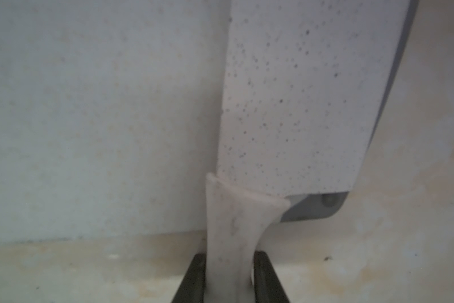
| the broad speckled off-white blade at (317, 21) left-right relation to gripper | right |
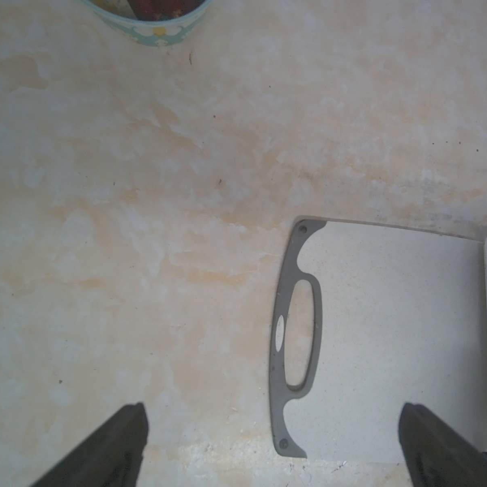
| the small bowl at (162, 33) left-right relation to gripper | left |
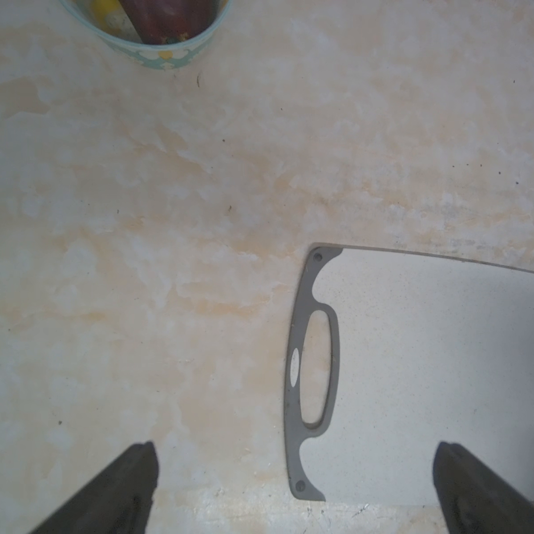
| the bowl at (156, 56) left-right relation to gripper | left |
